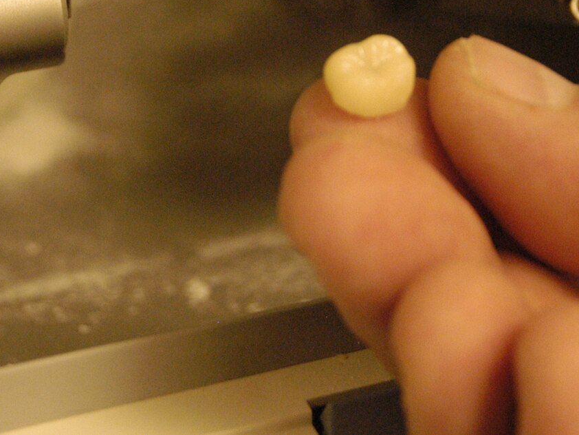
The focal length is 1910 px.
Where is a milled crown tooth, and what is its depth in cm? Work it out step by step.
Location: (370, 76)
Endpoints: (323, 82), (412, 69)
Apparent size = √((412 − 323)² + (82 − 69)²) = 90 px
Actual size ≈ 1.1 cm
Distance = focal length × actual size ÷ apparent size = 1910 × 1.1 ÷ 90 = 23.3 cm
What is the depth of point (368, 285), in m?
0.224
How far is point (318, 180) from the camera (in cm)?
22.7
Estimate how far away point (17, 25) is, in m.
0.251
